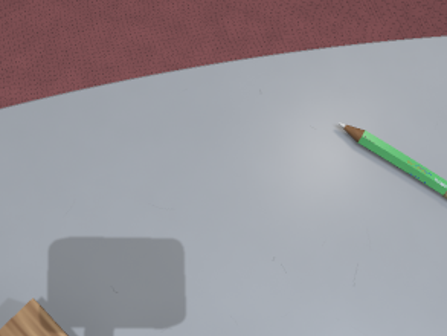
distance the surface at 14,246 to the pencil at pixel 403,162 - 24.3 cm
depth at the pencil at pixel 403,162 - 34.8 cm
camera depth of the surface at 55,109 - 33.5 cm
the surface at 17,26 vs the surface at 14,246 farther - the surface at 17,26
the surface at 89,177 z distance from camera - 32.1 cm
